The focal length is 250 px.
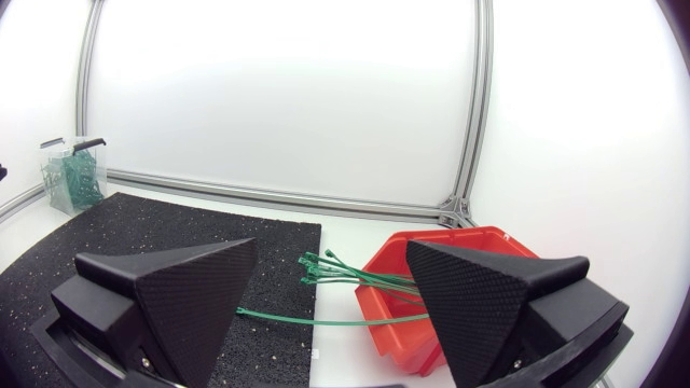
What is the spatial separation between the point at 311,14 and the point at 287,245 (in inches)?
21.13

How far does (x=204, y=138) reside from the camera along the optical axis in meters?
0.597

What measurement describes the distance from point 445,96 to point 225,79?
0.575 meters

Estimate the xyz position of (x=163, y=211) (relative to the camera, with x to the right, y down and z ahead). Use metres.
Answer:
(-0.396, 0.069, 0.462)

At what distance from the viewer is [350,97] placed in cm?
57.3

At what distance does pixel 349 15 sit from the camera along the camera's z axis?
0.506m

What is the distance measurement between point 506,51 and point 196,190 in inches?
34.73

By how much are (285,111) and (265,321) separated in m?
0.475

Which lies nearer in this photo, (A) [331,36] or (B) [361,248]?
(B) [361,248]

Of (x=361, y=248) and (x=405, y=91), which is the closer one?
(x=361, y=248)

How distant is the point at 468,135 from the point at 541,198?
287 mm

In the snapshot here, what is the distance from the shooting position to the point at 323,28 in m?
0.517

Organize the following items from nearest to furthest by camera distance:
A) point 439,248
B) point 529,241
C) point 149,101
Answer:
1. point 439,248
2. point 529,241
3. point 149,101

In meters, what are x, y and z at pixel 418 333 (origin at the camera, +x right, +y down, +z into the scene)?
(0.113, 0.206, 0.272)

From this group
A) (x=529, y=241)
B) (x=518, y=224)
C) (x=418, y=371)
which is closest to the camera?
(x=418, y=371)

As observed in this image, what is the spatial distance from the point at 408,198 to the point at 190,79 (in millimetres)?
690

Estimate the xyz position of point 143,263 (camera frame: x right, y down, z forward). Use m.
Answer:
(-0.048, 0.020, 0.045)

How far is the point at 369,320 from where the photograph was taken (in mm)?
235

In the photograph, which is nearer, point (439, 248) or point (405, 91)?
point (439, 248)

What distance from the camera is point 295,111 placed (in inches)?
22.93

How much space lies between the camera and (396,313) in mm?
303

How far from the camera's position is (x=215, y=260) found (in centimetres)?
6.8

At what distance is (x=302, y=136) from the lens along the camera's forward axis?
1.973 feet
